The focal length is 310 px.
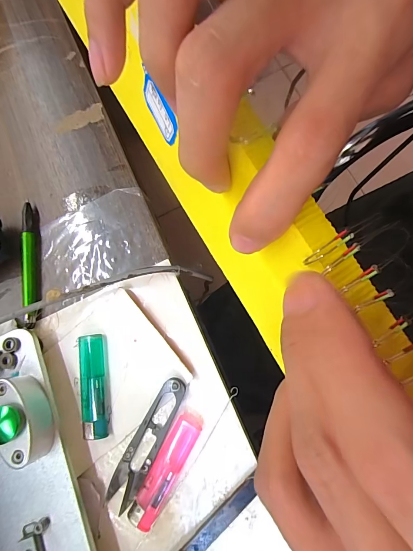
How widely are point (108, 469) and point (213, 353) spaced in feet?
0.386

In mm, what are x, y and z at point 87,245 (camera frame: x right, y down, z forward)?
(-108, -27, 279)

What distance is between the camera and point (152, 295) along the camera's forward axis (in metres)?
0.260

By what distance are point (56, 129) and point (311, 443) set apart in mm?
347

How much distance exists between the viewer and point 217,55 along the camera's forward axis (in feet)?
0.246

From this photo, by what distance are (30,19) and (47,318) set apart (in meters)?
0.337

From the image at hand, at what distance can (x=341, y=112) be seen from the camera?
3.19 inches

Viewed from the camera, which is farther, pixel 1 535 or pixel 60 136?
pixel 60 136

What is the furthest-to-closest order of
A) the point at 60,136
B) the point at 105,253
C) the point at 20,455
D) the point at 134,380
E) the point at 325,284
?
1. the point at 60,136
2. the point at 105,253
3. the point at 134,380
4. the point at 20,455
5. the point at 325,284

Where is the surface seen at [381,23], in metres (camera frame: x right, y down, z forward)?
(0.045, -0.065, 0.080)

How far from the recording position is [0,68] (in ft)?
1.096

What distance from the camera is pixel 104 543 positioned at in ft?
0.735

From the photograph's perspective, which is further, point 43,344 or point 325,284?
point 43,344

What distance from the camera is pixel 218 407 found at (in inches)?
9.29

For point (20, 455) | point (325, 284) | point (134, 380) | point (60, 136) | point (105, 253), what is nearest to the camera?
point (325, 284)

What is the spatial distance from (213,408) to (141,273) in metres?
0.119

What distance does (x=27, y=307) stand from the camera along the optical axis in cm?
24.4

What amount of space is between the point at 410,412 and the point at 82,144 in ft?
1.080

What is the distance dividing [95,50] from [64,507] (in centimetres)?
26.7

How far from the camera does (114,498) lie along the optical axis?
0.229 meters

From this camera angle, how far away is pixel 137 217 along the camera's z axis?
278mm

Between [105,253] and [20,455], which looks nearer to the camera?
[20,455]

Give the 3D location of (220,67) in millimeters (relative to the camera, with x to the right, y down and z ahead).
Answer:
(3, -51, 76)
